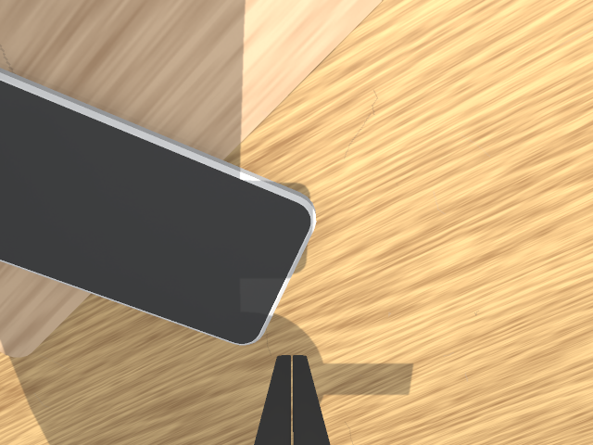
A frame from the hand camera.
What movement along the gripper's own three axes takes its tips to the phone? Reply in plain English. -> In the tool frame, the phone is offset from the fingertips by 55 mm to the left, 42 mm up and 29 mm forward.
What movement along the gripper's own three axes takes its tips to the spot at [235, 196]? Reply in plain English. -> In the tool frame, the spot at [235, 196] is offset from the fingertips by 20 mm to the left, 50 mm up and 27 mm forward.
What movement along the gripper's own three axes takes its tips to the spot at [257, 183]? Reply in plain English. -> In the tool frame, the spot at [257, 183] is offset from the fingertips by 12 mm to the left, 55 mm up and 26 mm forward.
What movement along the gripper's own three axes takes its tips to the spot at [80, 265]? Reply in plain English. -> In the tool frame, the spot at [80, 265] is offset from the fingertips by 82 mm to the left, 22 mm up and 35 mm forward.
